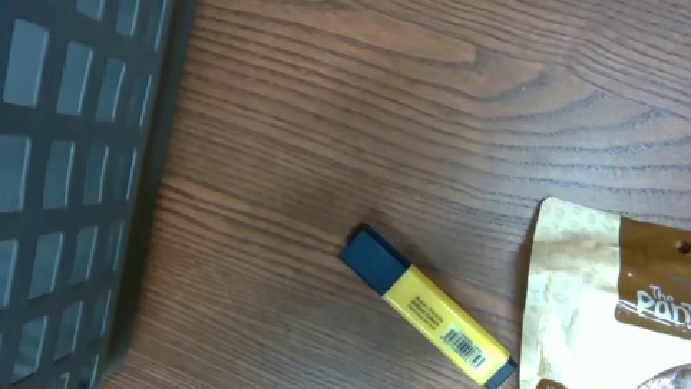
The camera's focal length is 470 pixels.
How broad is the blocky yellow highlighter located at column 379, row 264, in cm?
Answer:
2.4 cm.
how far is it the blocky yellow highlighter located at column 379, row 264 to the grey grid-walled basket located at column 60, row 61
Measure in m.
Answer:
0.157 m.
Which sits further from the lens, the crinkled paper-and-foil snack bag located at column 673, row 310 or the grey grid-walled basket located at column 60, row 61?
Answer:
The crinkled paper-and-foil snack bag.
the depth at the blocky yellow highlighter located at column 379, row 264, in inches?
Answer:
9.9 in.
